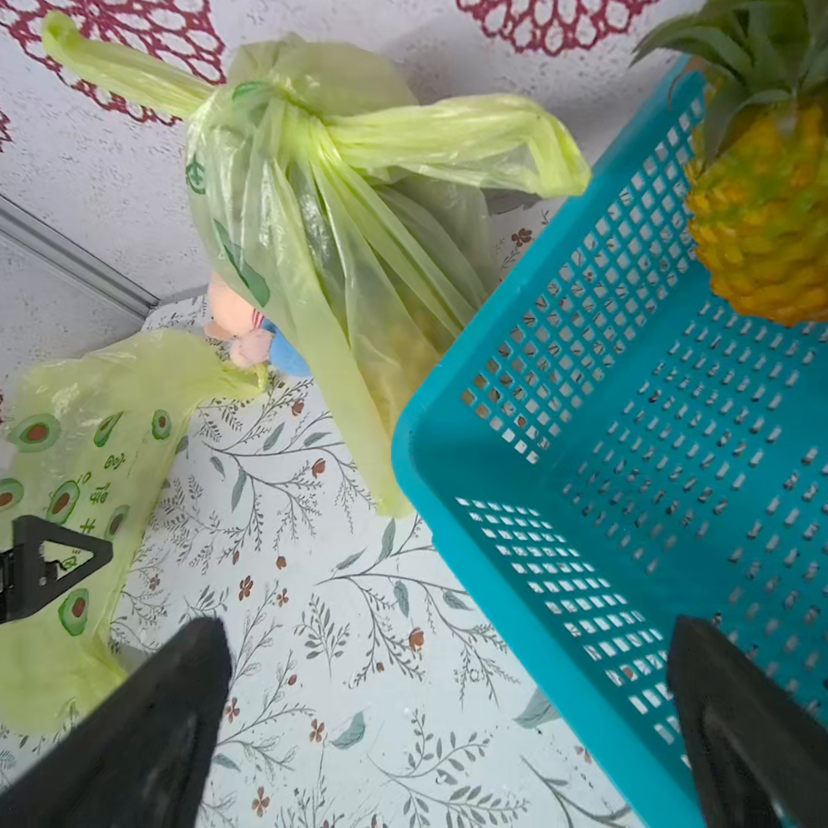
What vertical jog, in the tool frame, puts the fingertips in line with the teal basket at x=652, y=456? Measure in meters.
Go 0.096 meters down.
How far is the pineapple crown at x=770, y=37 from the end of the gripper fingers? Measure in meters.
Around 0.218 meters, I'd say.
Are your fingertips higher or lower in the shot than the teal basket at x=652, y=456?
In the shot, the fingertips appear lower than the teal basket at x=652, y=456.
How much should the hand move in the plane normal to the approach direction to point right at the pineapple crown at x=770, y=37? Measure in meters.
You'd move 0.115 meters right and 0.102 meters up.
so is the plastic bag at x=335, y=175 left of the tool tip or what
Yes.
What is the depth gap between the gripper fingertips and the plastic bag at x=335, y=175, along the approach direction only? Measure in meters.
I'd say 0.195 meters.
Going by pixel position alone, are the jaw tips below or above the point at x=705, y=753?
In the camera image, the jaw tips are above the point at x=705, y=753.
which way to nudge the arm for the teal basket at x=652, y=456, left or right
The answer is right.
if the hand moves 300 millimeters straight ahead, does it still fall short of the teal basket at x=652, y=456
No.
